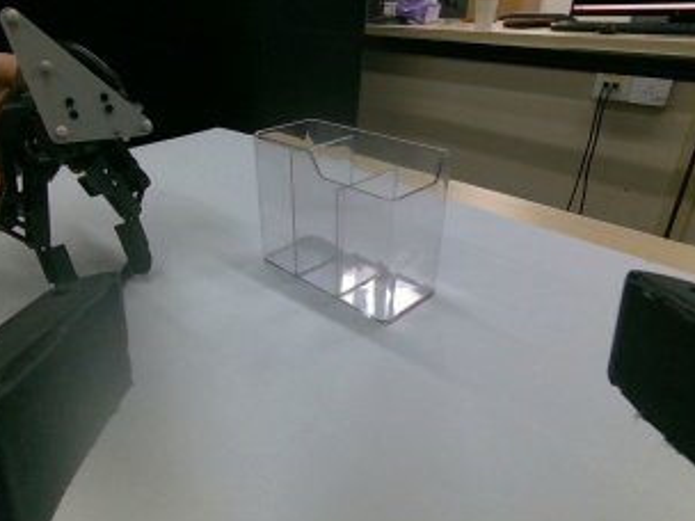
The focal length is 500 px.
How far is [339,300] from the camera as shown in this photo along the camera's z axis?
337 mm

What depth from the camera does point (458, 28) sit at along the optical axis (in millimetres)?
1563

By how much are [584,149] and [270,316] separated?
1.38 metres

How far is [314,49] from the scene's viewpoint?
54.32 inches

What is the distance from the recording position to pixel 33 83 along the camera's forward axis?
262 mm

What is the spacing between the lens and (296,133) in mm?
362

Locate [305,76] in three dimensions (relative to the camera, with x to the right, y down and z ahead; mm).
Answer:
(-121, -522, 1397)

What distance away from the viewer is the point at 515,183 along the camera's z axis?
1.62 metres

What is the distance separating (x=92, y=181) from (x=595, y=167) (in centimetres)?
143.1

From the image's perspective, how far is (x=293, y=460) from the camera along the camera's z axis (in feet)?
0.73

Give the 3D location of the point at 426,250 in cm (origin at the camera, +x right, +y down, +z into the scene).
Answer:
(4.9, -0.7, 31.7)

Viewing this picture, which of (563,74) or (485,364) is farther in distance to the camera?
(563,74)

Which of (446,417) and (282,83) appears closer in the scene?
(446,417)

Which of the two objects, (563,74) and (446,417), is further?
(563,74)

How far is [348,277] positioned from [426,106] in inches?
60.09

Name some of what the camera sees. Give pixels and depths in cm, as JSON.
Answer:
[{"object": "organiser", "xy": [353, 215], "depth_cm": 29.5}]

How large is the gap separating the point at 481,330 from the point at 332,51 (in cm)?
128.9

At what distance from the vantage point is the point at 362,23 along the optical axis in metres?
1.45
